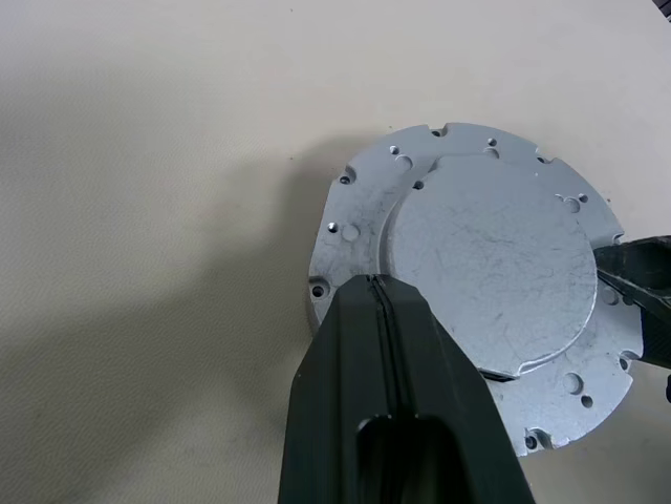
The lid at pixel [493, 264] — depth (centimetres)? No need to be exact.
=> About 10 centimetres.
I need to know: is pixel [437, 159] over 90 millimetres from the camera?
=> Yep.
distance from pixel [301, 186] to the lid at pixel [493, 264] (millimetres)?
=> About 69 millimetres.
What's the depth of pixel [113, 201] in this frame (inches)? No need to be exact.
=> About 5 inches.
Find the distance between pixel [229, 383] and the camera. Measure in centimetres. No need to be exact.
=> About 11 centimetres.
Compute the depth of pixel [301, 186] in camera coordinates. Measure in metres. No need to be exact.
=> About 0.14 metres.
